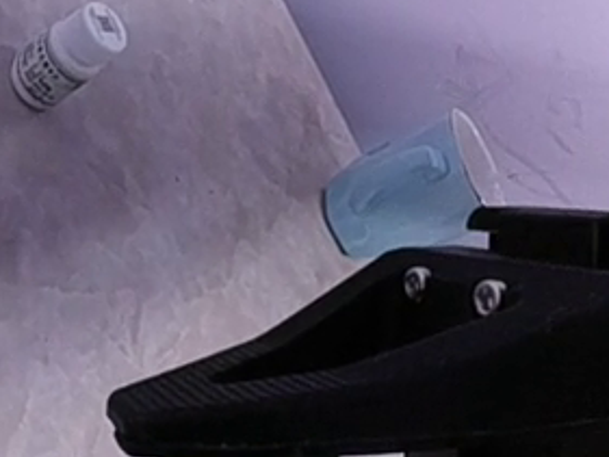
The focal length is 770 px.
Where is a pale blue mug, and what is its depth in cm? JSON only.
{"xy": [406, 196], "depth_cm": 49.1}
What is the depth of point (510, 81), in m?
0.64
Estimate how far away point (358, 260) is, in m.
0.55
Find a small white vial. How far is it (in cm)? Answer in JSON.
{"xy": [74, 50], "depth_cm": 31.6}
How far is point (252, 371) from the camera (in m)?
0.12
